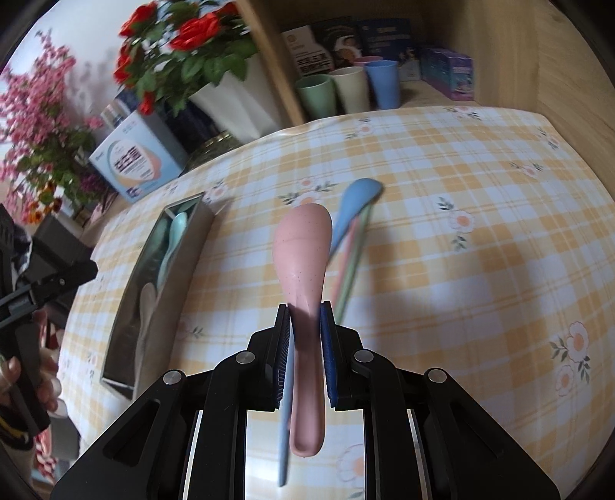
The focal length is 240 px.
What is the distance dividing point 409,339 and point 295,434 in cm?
11.9

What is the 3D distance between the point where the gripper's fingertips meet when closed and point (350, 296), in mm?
79

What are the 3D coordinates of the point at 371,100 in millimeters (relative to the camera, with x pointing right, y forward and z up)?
(145, 416, 330)

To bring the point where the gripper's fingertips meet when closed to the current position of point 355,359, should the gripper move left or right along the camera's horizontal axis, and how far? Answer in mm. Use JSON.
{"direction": "right", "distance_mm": 17}

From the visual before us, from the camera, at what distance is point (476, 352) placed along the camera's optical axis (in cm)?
13.3

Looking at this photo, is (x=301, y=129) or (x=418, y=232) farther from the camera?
(x=301, y=129)

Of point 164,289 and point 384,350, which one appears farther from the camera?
point 164,289

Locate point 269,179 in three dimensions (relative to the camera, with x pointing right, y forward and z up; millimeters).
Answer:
(-51, 338, 112)

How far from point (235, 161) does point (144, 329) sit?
0.33 metres

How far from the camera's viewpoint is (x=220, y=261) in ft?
0.90

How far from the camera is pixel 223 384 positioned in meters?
0.06

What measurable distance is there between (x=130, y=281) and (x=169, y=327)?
0.10 m

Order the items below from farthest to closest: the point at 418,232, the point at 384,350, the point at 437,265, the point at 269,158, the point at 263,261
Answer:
the point at 269,158 > the point at 263,261 > the point at 418,232 > the point at 437,265 > the point at 384,350

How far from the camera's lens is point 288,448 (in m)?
0.14

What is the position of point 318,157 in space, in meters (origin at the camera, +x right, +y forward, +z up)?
(0.022, 0.332, 0.145)

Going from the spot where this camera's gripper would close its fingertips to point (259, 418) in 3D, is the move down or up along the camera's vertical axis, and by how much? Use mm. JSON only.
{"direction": "down", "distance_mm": 97}

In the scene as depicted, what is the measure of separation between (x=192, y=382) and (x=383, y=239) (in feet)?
0.65

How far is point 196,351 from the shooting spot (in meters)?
0.21

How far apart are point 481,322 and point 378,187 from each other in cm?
17.4

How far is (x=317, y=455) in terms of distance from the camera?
0.13 m

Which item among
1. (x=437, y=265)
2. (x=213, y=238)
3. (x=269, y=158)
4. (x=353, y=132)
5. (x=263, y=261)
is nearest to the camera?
(x=437, y=265)

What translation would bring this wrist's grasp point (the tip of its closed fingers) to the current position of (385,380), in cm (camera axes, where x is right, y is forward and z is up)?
(2.5, -6.4, -0.3)

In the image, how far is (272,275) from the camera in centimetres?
23.6

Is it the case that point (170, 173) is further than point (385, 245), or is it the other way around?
point (170, 173)

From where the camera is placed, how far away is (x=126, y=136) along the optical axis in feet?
1.44

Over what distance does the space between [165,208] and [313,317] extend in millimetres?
332

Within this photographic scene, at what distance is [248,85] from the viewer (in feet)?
1.07
